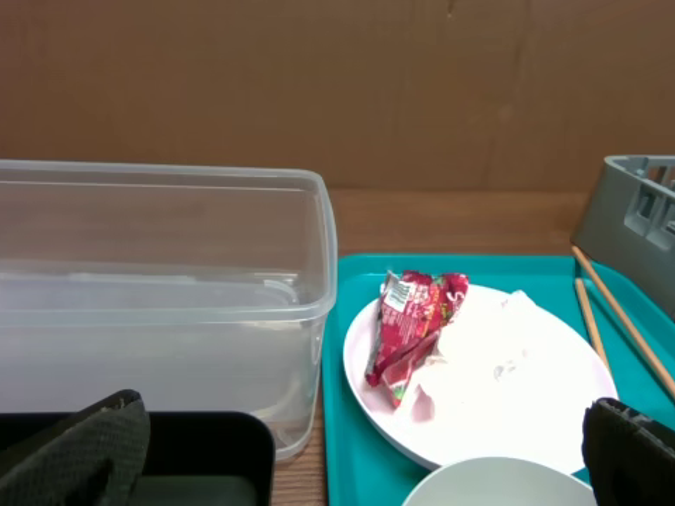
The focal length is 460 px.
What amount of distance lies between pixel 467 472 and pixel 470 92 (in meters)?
0.482

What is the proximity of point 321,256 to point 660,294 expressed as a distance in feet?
1.121

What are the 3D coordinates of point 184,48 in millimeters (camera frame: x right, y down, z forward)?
(-168, -226, 515)

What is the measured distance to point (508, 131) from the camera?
23.61 inches

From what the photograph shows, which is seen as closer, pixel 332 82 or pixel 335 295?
pixel 335 295

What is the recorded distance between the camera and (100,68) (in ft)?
1.705

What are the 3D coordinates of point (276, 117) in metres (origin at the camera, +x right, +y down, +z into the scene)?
(-0.074, -0.166, 0.564)

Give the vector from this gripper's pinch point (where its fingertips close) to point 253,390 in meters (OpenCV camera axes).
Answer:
(-0.049, 0.037, 0.145)

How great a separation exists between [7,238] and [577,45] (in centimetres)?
63.7

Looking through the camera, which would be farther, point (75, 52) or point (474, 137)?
point (474, 137)

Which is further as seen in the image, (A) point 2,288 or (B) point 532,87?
(B) point 532,87

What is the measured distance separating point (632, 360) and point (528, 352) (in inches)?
3.52

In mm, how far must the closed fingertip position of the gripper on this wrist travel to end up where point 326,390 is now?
212

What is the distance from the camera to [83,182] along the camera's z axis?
36.0 cm

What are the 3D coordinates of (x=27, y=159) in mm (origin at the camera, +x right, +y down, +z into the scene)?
(-370, -112, 568)

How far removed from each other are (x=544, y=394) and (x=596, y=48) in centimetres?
47.1

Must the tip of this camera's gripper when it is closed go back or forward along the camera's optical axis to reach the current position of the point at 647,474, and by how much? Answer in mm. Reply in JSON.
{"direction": "back", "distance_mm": 23}

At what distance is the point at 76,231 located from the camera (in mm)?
381

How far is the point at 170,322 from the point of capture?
8.48 inches

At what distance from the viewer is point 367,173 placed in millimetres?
612

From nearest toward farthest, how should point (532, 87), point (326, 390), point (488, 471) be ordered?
point (488, 471) < point (326, 390) < point (532, 87)

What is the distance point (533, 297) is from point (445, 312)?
0.424 feet

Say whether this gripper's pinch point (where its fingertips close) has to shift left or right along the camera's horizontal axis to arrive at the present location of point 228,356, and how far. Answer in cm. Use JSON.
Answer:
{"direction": "left", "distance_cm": 5.8}

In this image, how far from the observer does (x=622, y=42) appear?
21.75 inches

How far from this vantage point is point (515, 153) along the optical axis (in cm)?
61.8

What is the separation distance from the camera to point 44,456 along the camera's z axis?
0.069 metres

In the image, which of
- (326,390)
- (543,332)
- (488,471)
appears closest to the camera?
(488,471)
